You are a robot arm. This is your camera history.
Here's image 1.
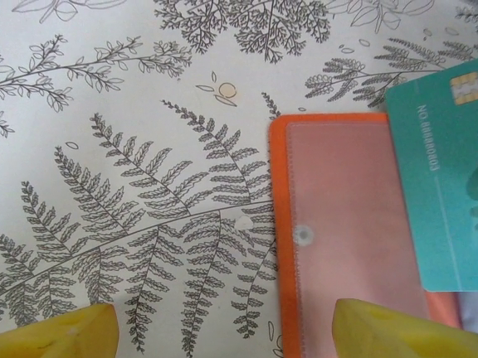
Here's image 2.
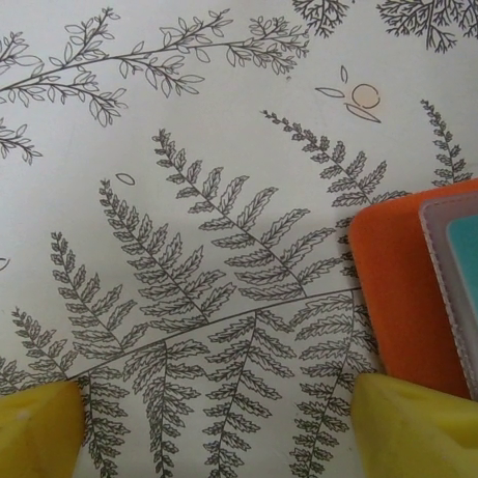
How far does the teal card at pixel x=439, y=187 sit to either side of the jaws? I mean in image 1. right by 8.3 cm
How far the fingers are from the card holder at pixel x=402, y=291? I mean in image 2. 4.9 cm
